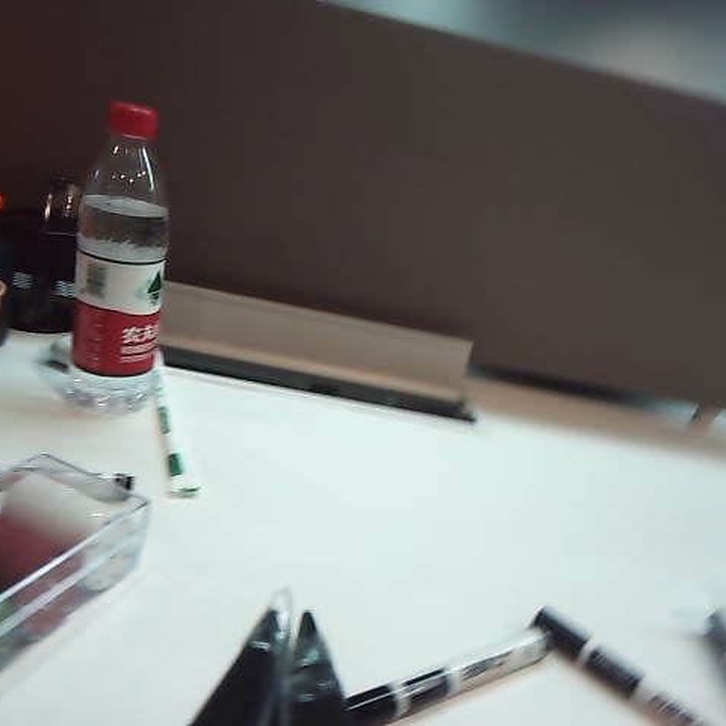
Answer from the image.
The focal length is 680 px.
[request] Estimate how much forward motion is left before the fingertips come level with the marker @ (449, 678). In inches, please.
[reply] 6.3 in
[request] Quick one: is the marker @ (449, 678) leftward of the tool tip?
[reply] No
